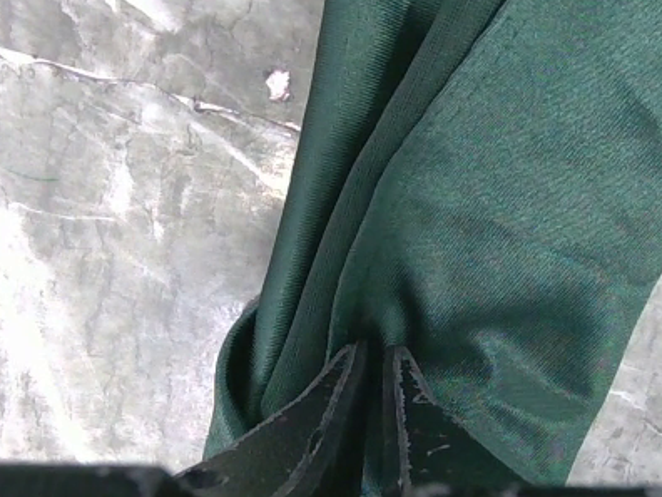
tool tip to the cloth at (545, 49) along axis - 3.9 centimetres
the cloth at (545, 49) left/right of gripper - right
